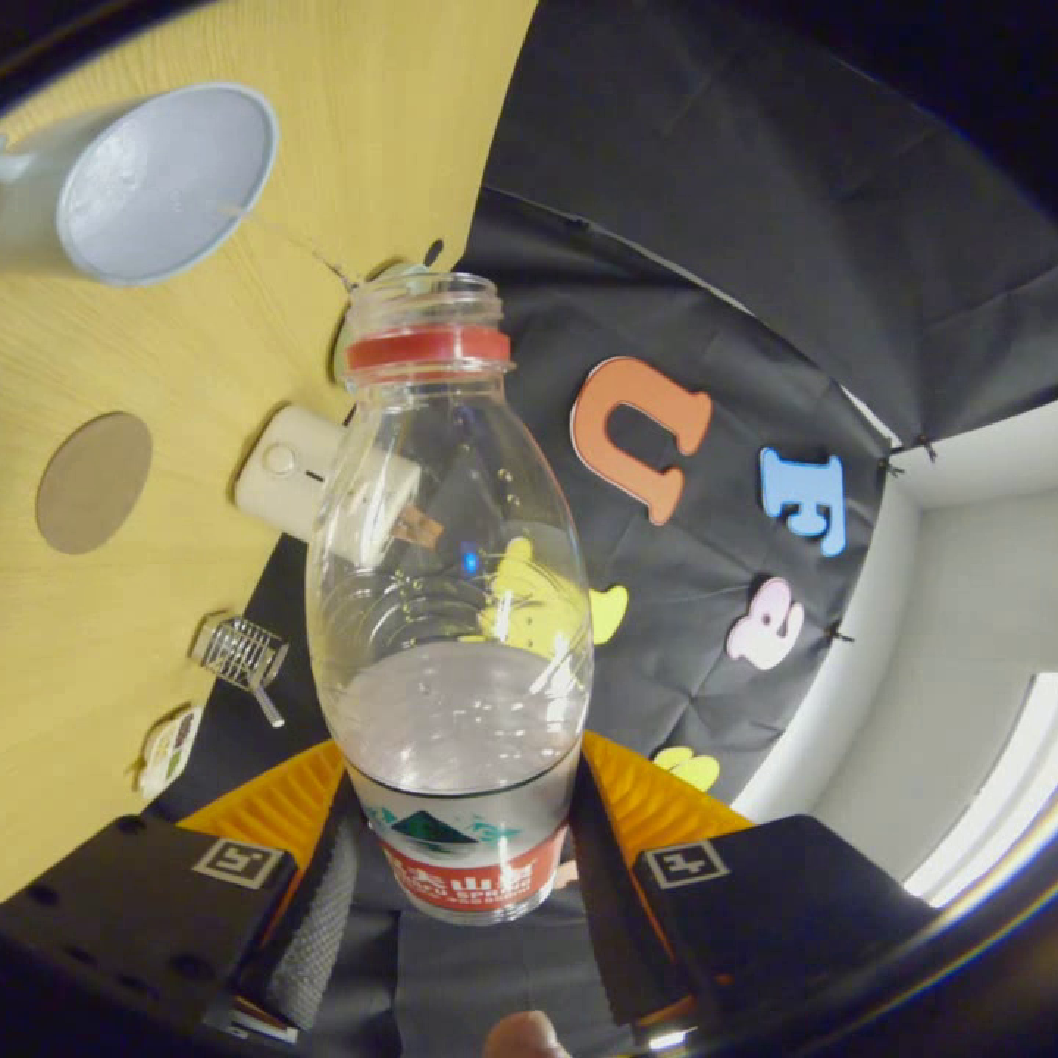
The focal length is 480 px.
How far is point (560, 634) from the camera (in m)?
0.095
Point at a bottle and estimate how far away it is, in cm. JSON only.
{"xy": [453, 588], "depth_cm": 9.0}
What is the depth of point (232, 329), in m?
0.316
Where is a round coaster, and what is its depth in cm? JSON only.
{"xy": [94, 482], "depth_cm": 23.3}
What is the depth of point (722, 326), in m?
0.942
